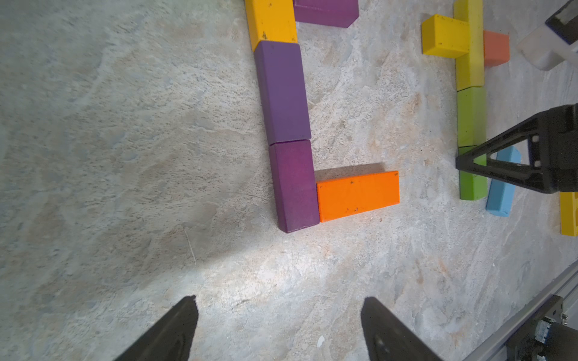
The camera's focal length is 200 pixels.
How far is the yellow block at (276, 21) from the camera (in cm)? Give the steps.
Real size ≈ 3.0 cm
Edges: (248, 25), (294, 19)
Apparent size = √((294 - 248)² + (25 - 19)²) = 46 px
Distance from the camera = focal length × real size / apparent size = 200 × 3.0 / 46 = 13.0 cm
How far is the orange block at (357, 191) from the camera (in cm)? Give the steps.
Real size ≈ 2.8 cm
Edges: (355, 176), (361, 212)
Apparent size = √((361 - 355)² + (212 - 176)²) = 36 px
Distance from the camera = focal length × real size / apparent size = 200 × 2.8 / 36 = 15.6 cm
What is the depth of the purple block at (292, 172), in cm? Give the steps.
Real size ≈ 5.7 cm
Edges: (289, 142), (300, 229)
Apparent size = √((300 - 289)² + (229 - 142)²) = 88 px
Distance from the camera = focal length × real size / apparent size = 200 × 5.7 / 88 = 13.0 cm
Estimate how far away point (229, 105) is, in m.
0.132
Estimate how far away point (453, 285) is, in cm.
24.8
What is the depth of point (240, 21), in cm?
13.2
